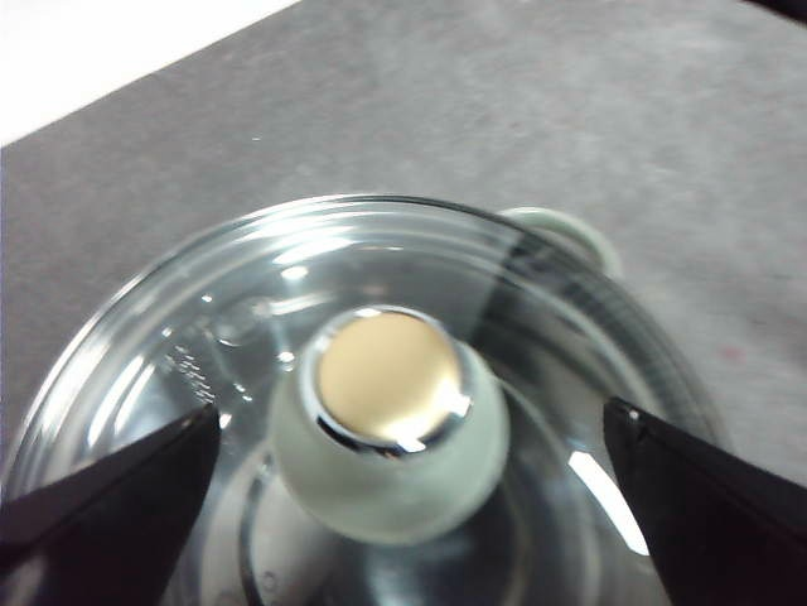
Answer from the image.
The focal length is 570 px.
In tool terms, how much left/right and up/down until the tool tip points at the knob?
For the TCP to aim directly at the knob, the required in-plane correction is 0.6 cm left and 1.3 cm down.
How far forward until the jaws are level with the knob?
Along where the gripper points, the separation between its tips and the knob is 1.8 cm.
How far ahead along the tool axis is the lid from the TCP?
The remaining forward travel before the fingers are even with the lid is 11.2 cm.
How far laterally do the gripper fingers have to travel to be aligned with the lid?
The lateral offset of the lid from the gripper fingertips is 7.8 cm left.
